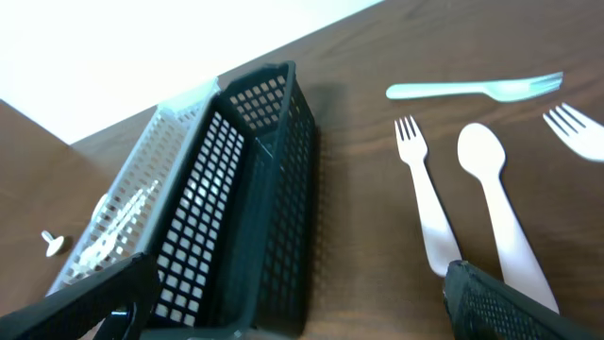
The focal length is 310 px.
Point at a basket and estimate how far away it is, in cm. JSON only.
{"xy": [227, 240], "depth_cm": 34.1}
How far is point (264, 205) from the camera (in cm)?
22.5
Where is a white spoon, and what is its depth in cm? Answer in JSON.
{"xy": [481, 154], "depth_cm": 26.1}
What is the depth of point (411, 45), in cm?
40.4
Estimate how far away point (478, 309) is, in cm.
8.0
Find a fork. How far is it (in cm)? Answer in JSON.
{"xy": [576, 128], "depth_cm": 23.6}
